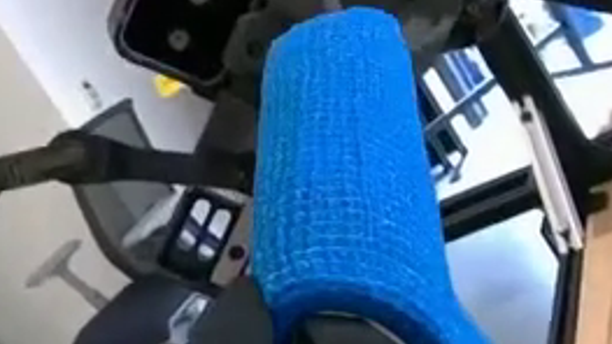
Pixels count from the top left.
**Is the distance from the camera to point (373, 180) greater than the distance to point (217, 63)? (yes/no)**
No.

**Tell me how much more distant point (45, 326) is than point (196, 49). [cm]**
302.1

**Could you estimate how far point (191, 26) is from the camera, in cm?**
28.6

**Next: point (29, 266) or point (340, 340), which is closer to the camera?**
point (340, 340)

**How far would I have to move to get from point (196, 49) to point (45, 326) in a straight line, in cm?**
332.1

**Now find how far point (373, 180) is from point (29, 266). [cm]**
330.9

